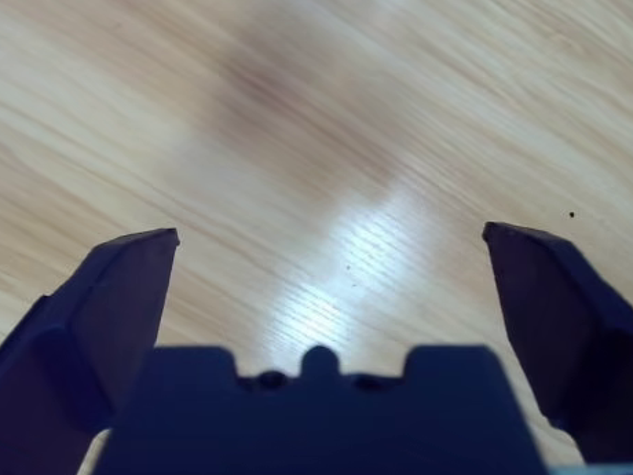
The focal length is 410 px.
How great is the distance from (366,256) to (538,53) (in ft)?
0.47

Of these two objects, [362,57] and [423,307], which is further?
[423,307]

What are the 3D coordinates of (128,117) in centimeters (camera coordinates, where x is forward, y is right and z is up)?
(22.6, -10.3, 6.5)

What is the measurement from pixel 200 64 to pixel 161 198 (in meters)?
0.08

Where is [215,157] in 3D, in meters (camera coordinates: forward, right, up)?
(0.230, -0.056, 0.044)

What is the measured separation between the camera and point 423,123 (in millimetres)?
226

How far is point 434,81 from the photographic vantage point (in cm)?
22.2

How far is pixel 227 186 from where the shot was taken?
233 millimetres

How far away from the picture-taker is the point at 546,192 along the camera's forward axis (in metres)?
0.23

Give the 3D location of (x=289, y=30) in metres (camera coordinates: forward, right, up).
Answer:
(0.217, -0.014, 0.108)

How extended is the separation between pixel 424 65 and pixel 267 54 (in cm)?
8.3

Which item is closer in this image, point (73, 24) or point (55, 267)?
point (73, 24)

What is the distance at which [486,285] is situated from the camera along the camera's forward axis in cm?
24.4

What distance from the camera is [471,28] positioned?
0.710ft

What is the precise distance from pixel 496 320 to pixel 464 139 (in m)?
0.11

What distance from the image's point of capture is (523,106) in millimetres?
224

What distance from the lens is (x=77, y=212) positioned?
236 mm

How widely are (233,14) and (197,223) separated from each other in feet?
0.37

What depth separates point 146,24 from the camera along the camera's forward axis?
8.54 inches

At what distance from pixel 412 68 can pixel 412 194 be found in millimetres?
67

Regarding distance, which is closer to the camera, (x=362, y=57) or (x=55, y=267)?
(x=362, y=57)
